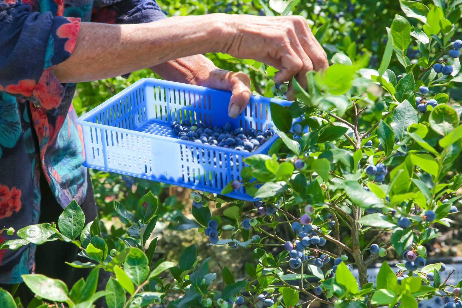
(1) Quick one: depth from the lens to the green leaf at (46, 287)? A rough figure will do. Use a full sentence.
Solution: Along the camera's viewing axis, the green leaf at (46, 287) is 83 cm out.
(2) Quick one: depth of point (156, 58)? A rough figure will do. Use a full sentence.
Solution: Along the camera's viewing axis, point (156, 58) is 110 cm out.
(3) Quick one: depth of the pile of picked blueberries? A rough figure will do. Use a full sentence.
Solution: Along the camera's viewing axis, the pile of picked blueberries is 119 cm out.
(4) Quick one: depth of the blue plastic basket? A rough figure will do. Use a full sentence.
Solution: Along the camera's viewing axis, the blue plastic basket is 109 cm out.
